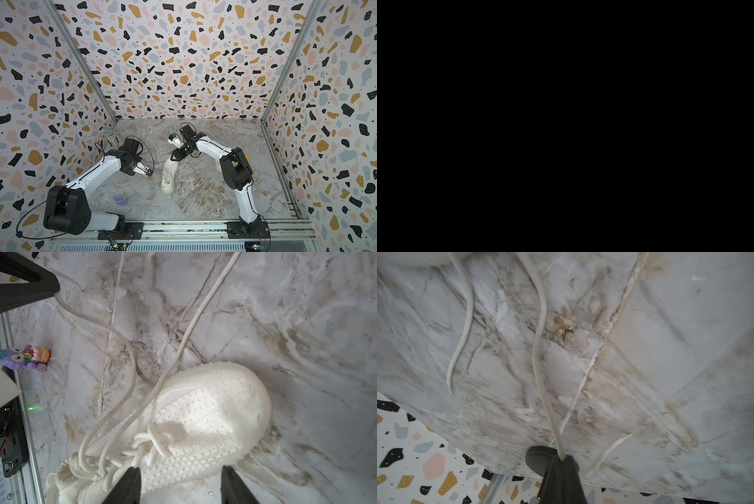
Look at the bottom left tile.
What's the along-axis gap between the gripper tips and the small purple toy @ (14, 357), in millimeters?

That'd be 198 mm.

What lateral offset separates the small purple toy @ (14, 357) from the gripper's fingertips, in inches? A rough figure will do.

For the small purple toy @ (14, 357): 11 in to the left.

